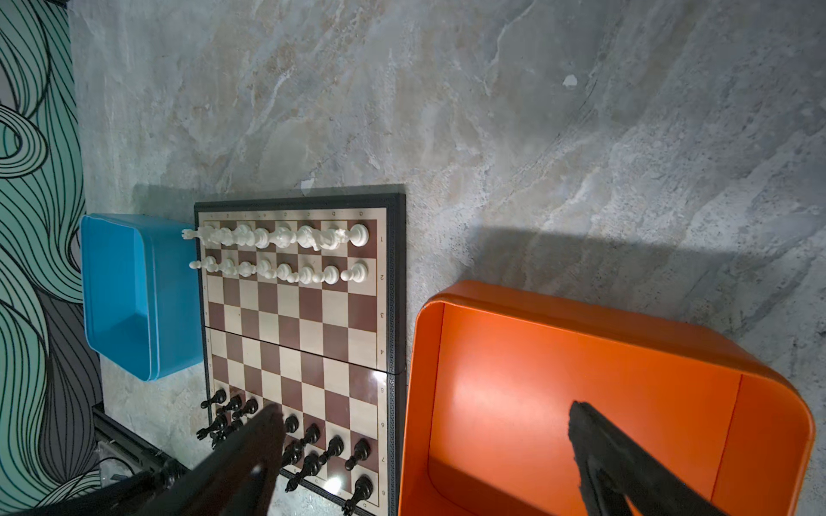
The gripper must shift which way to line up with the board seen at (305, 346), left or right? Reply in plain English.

To bring the tool in line with the board, nudge it left.

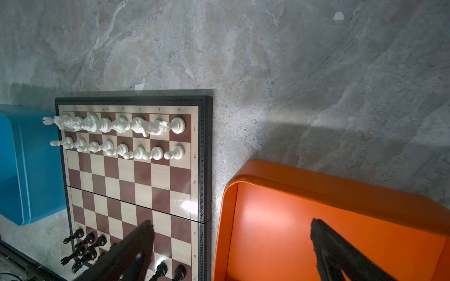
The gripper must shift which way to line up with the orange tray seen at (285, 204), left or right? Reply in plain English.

To bring the tool in line with the orange tray, nudge it right.

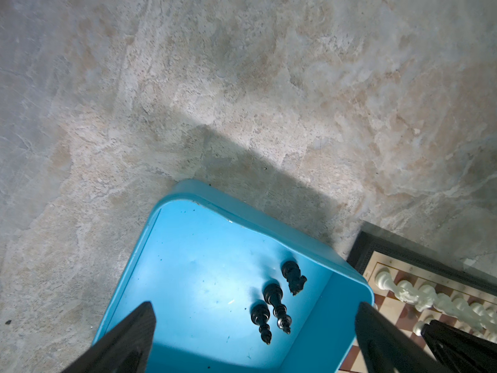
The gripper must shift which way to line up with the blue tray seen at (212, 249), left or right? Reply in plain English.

To bring the tool in line with the blue tray, nudge it left.

